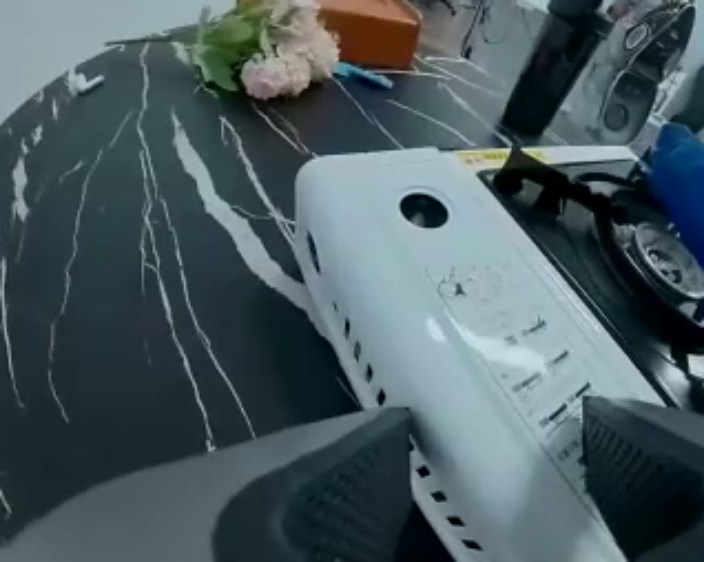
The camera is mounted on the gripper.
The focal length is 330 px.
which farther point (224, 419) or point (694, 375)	Point (224, 419)
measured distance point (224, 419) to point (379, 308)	0.107 m
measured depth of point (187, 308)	0.204 m
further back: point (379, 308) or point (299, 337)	Point (299, 337)
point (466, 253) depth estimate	0.136 m
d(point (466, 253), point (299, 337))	0.109 m
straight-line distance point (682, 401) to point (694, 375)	0.022 m
